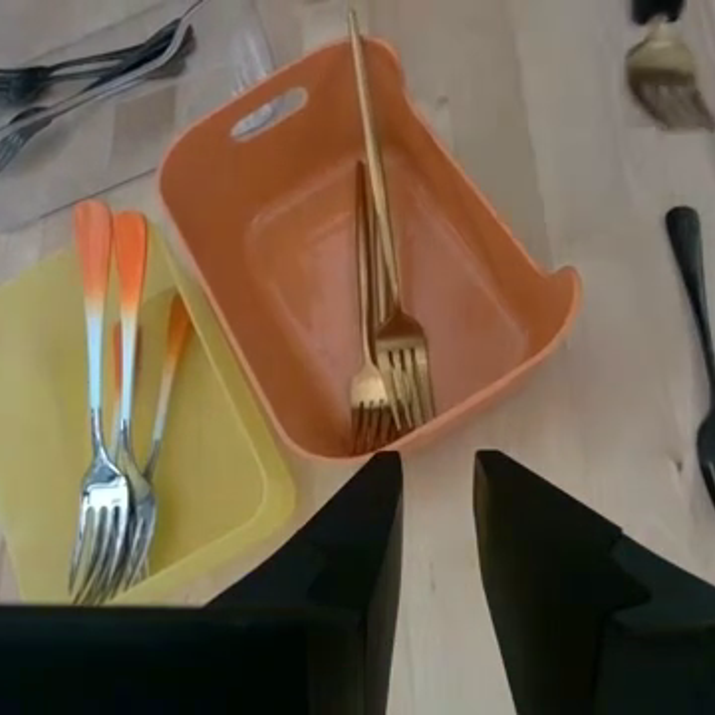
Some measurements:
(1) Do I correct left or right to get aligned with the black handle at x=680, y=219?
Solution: right
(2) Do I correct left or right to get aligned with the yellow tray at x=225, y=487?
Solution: left
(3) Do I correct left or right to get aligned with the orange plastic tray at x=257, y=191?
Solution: left
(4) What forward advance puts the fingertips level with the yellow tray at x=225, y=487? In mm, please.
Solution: 214 millimeters
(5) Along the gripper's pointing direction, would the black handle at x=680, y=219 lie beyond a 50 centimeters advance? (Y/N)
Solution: N
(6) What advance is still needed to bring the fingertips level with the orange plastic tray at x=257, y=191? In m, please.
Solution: 0.302 meters
